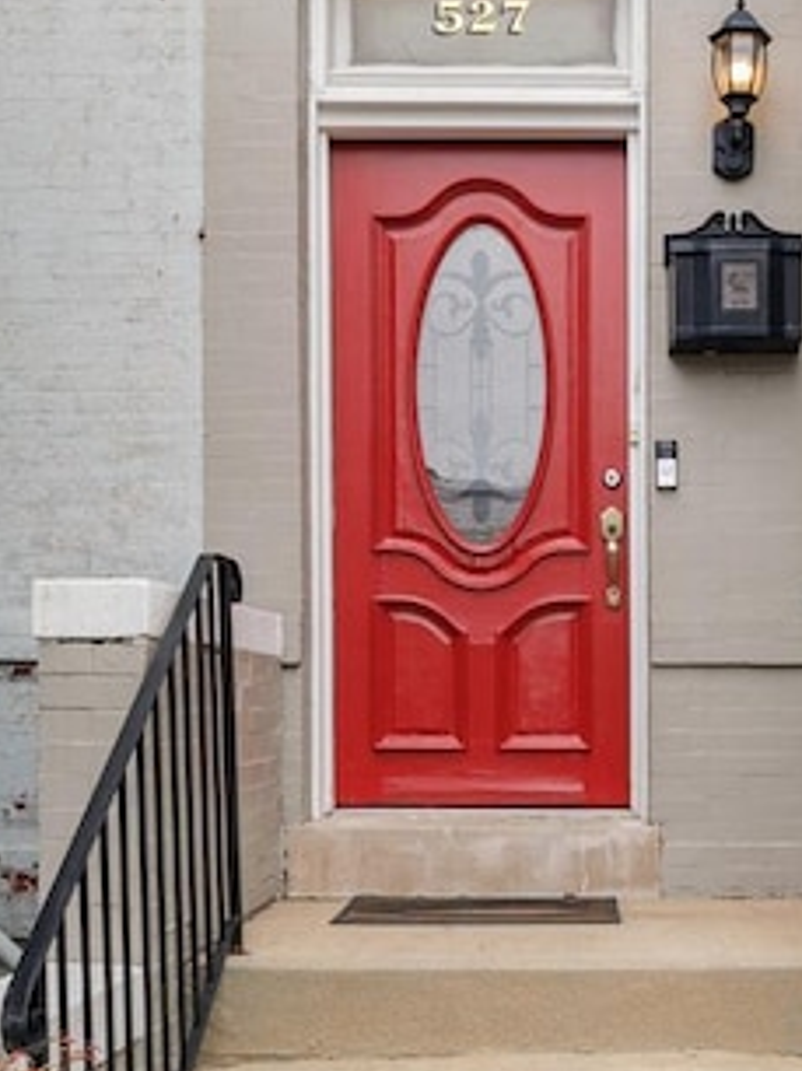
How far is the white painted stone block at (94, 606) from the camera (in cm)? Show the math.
Endpoints: (30, 611), (172, 610)
True size ~ 30.4 cm
Size in pixels = sqrt((172 - 30)**2 + (611 - 610)**2) = 142 px
Focal length ~ 1870 px
Depth = focal length * true size / size in pixels = 1870 * 30.4 / 142 = 400.3 cm
